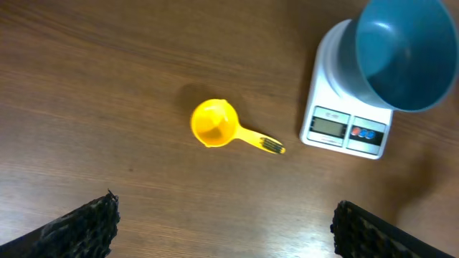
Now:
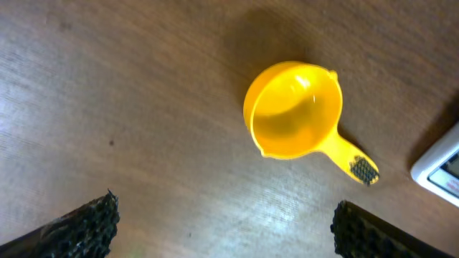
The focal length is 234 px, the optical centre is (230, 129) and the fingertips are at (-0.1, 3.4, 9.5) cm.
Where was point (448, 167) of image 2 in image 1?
[313, 128]
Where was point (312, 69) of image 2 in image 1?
[211, 100]
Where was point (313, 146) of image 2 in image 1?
[231, 136]
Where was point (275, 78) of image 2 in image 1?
[197, 109]
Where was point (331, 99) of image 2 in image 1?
[229, 111]
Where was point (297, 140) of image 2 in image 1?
[224, 136]
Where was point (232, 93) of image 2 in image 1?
[186, 126]
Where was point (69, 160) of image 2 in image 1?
[110, 186]
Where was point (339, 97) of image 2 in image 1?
[232, 109]
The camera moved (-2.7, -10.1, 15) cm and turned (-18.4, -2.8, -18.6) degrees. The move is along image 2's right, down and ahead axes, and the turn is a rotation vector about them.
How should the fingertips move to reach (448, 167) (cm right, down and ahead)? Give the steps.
In image 1: (313, 128)
Lens distortion: small
Without the rotation = (313, 128) rotated by (18.4, 2.8, 18.6) degrees = (337, 82)
Parallax in x = 337 − 448 = -111 px
Pixels from centre = 337 − 230 = 107 px
Depth = (focal length × move right − pixels from centre × move ahead) / parallax = (234 × (-2.7) − 107 × 15) / (-111) = (-631.8 − 1605) / (-111) = -2236.8 / (-111) = 20.2 cm
Right of the camera ≈ 19.2 cm
Down from the camera ≈ 3.3 cm
From the fingertips = (right, down, depth) − fingertips = (19.2, 3.3, 20.2) − (-0.1, 3.4, 9.5) = (19.3, -0.1, 10.7) cm
If I closed now, would that point be between the fingertips? no
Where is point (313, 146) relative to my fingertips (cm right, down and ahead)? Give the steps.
In image 1: (231, 136)
Lens distortion: small
Without the rotation = (231, 136) rotated by (18.4, 2.8, 18.6) degrees = (253, 62)
Parallax in y = 62 − 146 = -84 px
Pixels from centre = 62 − 129 = -67 px
Depth = (focal length × move down − pixels from centre × move ahead) / parallax = (234 × (-10.1) − (-67) × 15) / (-84) = (-2363.4 − (-1005)) / (-84) = -1358.4 / (-84) = 16.2 cm
Right of the camera = (x − centre x) × depth / focal length = (313 − 230) × 16.2 / 234 = 5.7 cm
Down from the camera = (y − centre y) × depth / focal length = (146 − 129) × 16.2 / 234 = 1.2 cm
From the fingertips = (right, down, depth) − fingertips = (5.7, 1.2, 16.2) − (-0.1, 3.4, 9.5) = (5.8, -2.2, 6.7) cm
If I closed now, would that point be between the fingertips? no
